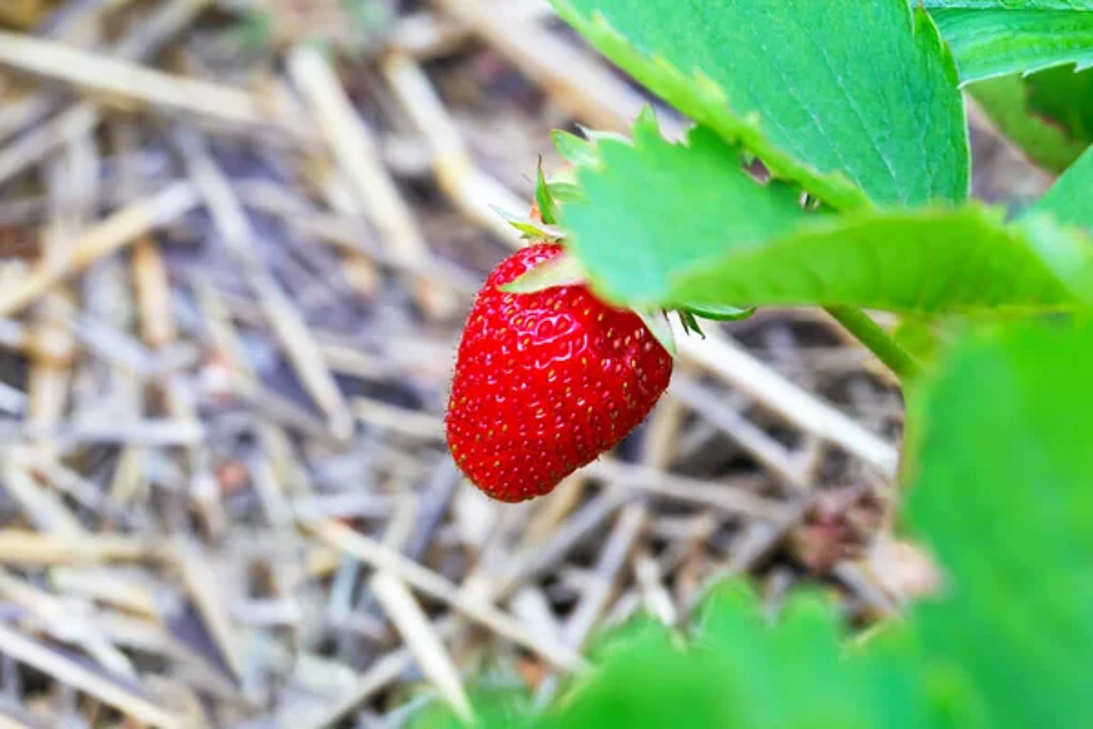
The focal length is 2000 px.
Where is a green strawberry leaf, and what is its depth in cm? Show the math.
Location: (795, 246)
Edges: (569, 210), (1075, 297)
Span in pixels = sqrt((1075 - 569)^2 + (297 - 210)^2) = 513 px
Real span: about 5.3 cm
Depth = focal length * real span / span in pixels = 2000 * 5.3 / 513 = 20.7 cm
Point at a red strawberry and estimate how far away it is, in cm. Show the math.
Location: (547, 381)
Edges: (478, 485), (602, 301)
Span in pixels = sqrt((602 - 478)^2 + (485 - 301)^2) = 222 px
Real span: about 3.0 cm
Depth = focal length * real span / span in pixels = 2000 * 3.0 / 222 = 27.0 cm
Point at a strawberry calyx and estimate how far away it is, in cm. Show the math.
Location: (576, 270)
Edges: (494, 208), (704, 336)
Span in pixels = sqrt((704 - 494)^2 + (336 - 208)^2) = 246 px
Real span: about 3.2 cm
Depth = focal length * real span / span in pixels = 2000 * 3.2 / 246 = 26.0 cm
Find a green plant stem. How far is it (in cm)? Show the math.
Location: (877, 341)
Edges: (824, 307), (917, 374)
Span in pixels = sqrt((917 - 824)^2 + (374 - 307)^2) = 115 px
Real span: about 1.4 cm
Depth = focal length * real span / span in pixels = 2000 * 1.4 / 115 = 24.3 cm
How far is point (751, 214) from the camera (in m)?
0.215
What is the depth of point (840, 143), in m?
0.241
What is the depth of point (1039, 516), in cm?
17.1
